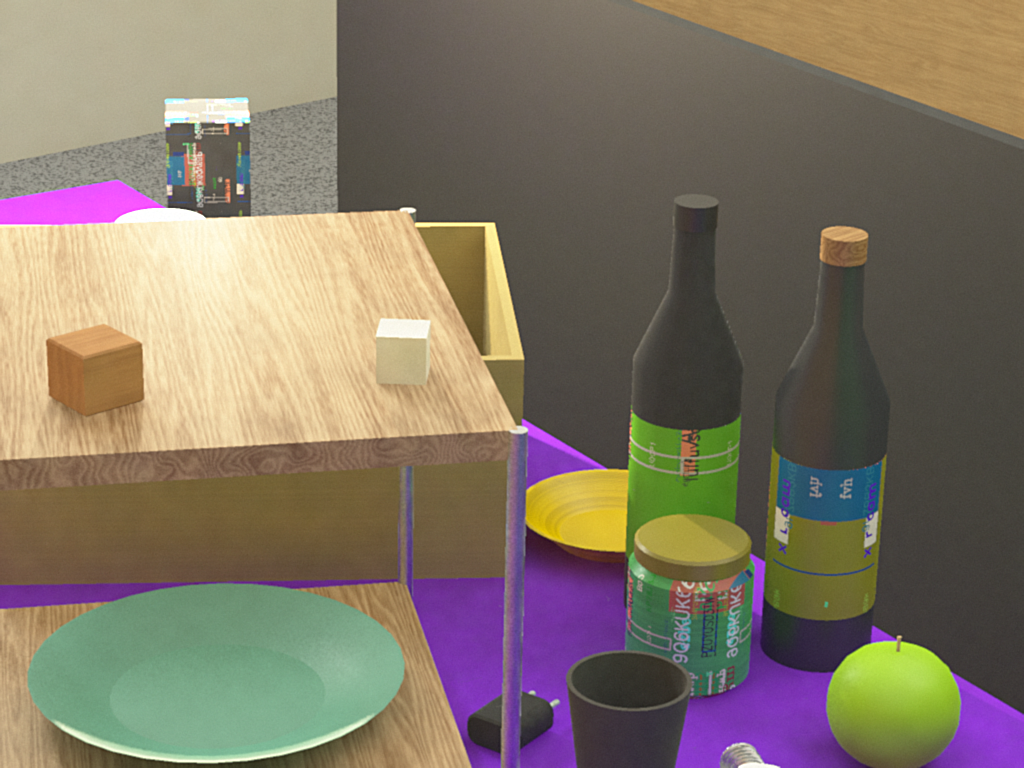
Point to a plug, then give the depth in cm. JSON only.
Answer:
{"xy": [490, 721], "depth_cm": 166.7}

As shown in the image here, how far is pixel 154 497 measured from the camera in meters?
1.861

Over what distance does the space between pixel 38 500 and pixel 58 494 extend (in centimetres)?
1.5

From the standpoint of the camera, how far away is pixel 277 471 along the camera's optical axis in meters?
1.393

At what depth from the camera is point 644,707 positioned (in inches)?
64.04

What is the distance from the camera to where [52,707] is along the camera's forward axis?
5.374 feet

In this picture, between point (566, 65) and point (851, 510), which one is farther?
point (566, 65)

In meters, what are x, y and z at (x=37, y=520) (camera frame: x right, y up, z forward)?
(-0.336, -0.097, 1.861)

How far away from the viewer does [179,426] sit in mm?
1406

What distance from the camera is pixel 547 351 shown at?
263.6 cm

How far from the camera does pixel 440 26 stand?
2.684m

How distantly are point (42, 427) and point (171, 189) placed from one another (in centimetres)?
91.2

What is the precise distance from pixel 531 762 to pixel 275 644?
20.4 centimetres

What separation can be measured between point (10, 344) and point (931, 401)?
91.1 centimetres

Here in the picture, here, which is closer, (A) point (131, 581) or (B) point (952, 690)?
(B) point (952, 690)

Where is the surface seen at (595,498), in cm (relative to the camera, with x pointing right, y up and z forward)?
(6.4, -8.8, 201.4)

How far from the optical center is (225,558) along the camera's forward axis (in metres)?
1.883

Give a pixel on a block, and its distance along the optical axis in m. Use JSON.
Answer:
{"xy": [403, 351], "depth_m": 1.461}

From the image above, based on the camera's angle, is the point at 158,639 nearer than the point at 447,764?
No
